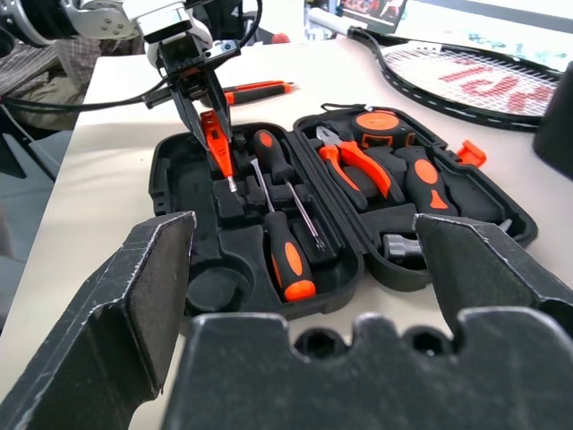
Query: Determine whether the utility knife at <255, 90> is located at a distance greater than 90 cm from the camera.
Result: No
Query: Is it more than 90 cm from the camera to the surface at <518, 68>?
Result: No
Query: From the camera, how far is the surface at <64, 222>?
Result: About 31.5 cm
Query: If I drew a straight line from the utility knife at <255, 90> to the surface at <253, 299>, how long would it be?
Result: About 37.6 cm
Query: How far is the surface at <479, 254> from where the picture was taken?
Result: About 7.1 cm
